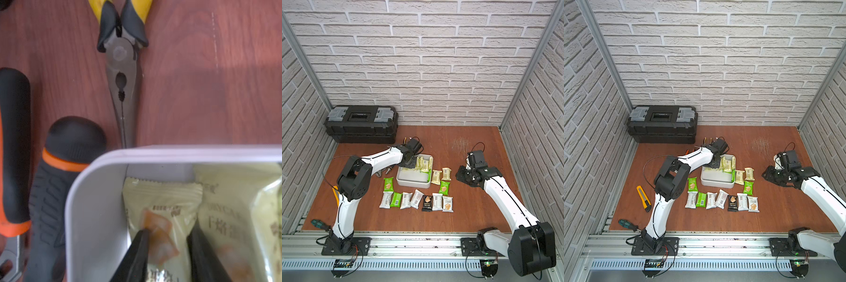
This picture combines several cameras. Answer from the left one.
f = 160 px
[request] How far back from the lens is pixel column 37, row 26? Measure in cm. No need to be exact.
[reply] 14 centimeters
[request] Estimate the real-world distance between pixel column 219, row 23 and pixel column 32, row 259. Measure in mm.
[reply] 193 millimeters
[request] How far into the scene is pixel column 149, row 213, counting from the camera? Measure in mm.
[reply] 81 millimeters
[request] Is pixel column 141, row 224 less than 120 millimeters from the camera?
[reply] yes
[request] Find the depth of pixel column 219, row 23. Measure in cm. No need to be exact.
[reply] 10 centimeters
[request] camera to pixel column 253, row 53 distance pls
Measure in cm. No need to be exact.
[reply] 9 centimeters
